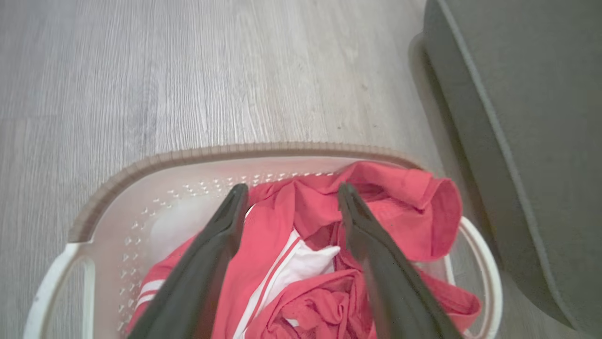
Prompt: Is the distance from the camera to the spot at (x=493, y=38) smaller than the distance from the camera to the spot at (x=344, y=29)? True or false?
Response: true

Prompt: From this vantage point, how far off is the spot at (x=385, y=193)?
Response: Roughly 18.9 centimetres from the viewpoint.

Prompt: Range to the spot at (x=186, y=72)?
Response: The spot at (x=186, y=72) sits about 34.3 centimetres away.

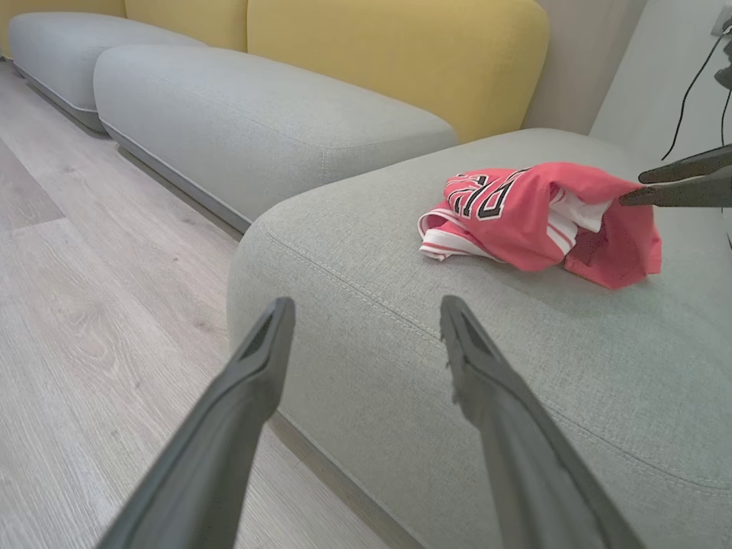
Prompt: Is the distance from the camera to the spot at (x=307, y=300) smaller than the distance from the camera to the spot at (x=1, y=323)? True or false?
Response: true

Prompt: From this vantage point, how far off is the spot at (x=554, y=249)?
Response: Roughly 32.0 centimetres from the viewpoint.

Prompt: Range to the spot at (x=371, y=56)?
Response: The spot at (x=371, y=56) sits about 119.8 centimetres away.

